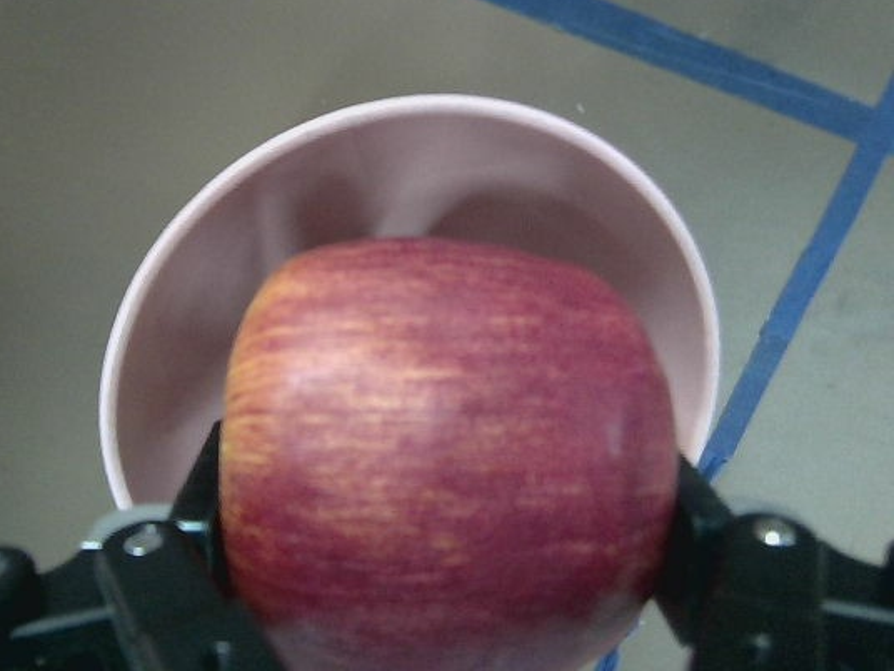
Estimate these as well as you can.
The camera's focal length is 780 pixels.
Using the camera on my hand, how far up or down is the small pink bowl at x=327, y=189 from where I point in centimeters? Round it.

5 centimeters up

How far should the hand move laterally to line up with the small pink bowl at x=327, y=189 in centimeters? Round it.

2 centimeters left

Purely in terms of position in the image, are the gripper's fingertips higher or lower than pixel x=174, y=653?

higher

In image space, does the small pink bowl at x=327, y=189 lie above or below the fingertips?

above

